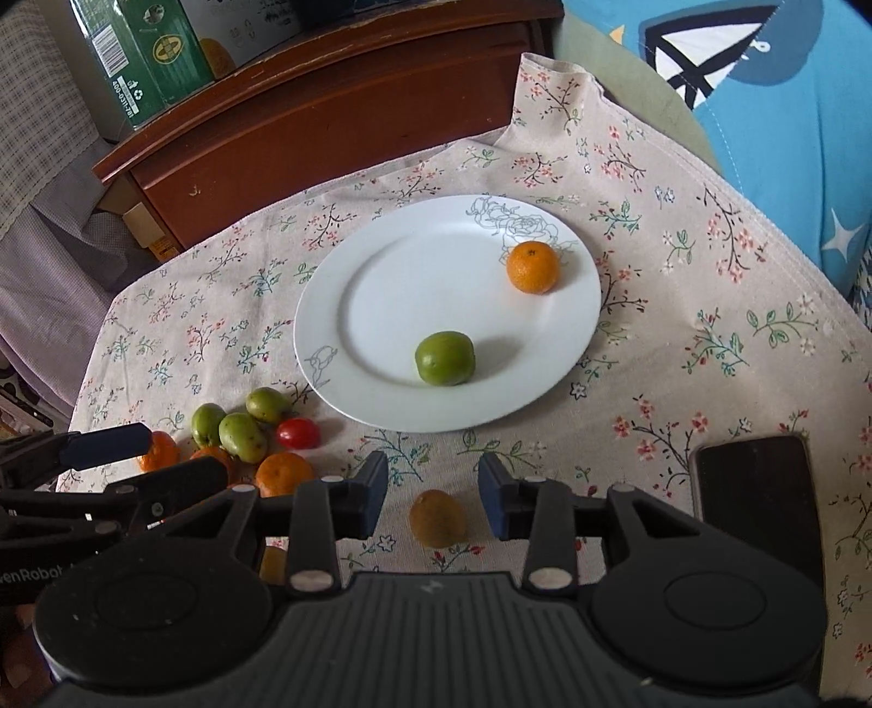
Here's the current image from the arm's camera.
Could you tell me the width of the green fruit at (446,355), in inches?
Looks like 1.3 inches.
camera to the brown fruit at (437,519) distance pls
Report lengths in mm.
Close to 172 millimetres.
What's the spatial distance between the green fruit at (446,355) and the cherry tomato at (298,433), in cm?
About 9.7 centimetres, straight-line.
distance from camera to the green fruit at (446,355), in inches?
8.3 inches, roughly.
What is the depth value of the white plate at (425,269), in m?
About 0.289 metres from the camera.
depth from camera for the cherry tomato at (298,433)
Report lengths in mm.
It's roughly 225 millimetres from the lens.
